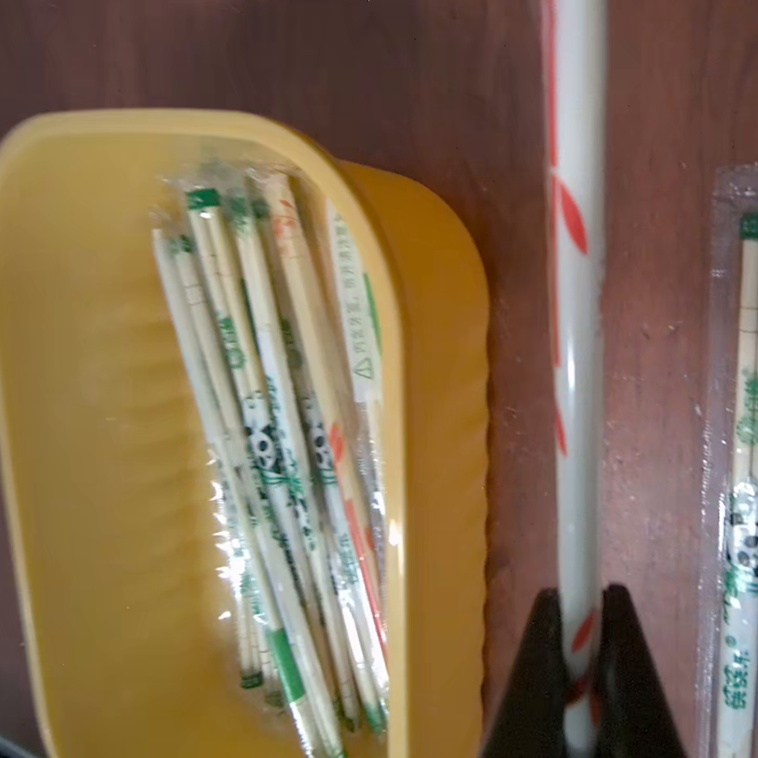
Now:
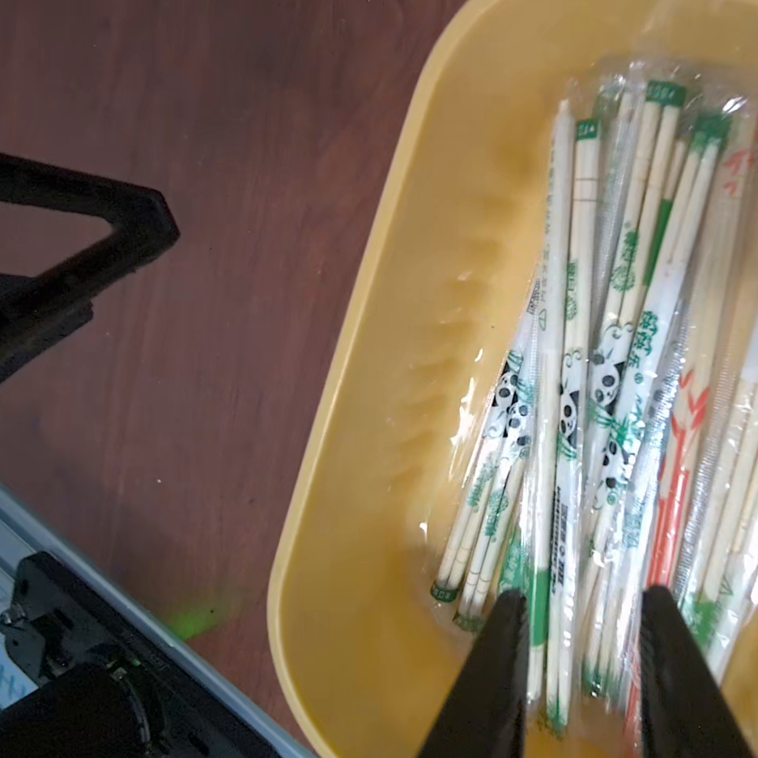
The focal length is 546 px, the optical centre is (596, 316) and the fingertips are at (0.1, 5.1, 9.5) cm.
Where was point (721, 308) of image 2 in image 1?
[319, 352]
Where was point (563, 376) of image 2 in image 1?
[230, 456]
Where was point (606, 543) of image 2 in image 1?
[333, 586]
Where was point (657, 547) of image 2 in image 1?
[362, 572]
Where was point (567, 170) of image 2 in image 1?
[174, 283]
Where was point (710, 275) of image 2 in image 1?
[300, 329]
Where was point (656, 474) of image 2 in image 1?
[343, 510]
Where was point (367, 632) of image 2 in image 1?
[187, 732]
